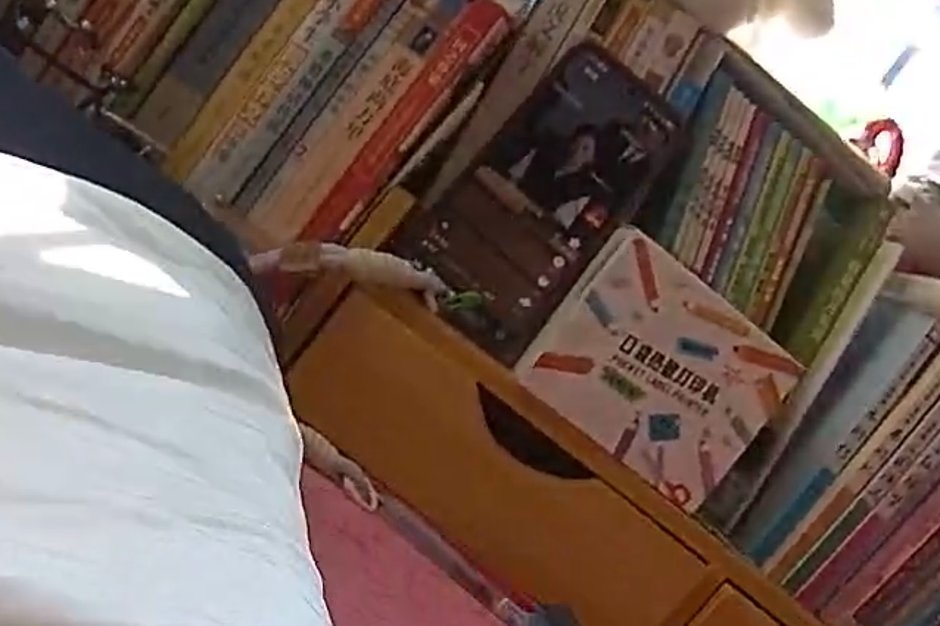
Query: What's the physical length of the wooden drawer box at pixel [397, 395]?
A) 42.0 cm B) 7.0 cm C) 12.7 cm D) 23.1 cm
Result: D
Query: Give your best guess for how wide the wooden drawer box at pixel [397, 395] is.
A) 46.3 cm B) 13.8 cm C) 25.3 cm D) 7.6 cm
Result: D
